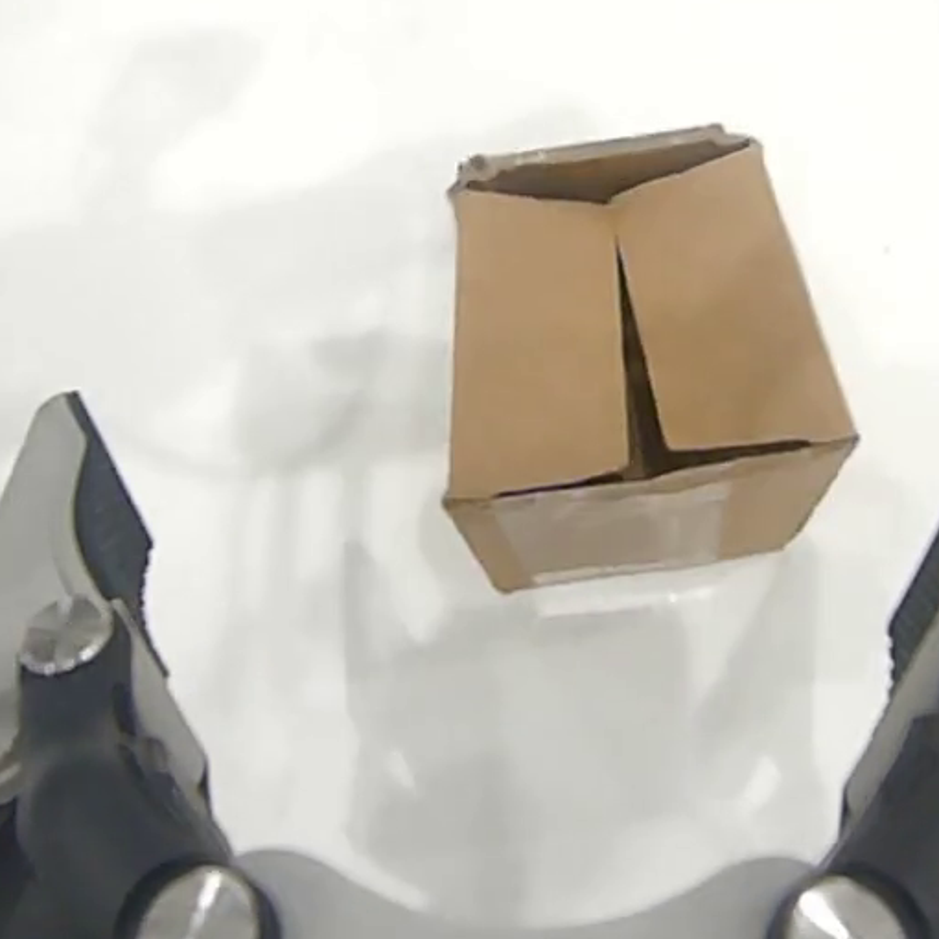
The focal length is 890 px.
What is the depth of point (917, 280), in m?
0.28
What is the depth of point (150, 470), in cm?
26.4
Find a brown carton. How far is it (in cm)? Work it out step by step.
Location: (652, 369)
Opposite edges: (454, 379), (819, 328)
Span in pixels = √((819 - 454)² + (379 - 328)²) = 369 px
True span ≈ 7.7 cm
Distance from the camera = focal length × true span / span in pixels = 890 × 7.7 / 369 = 18.6 cm
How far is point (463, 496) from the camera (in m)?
0.17
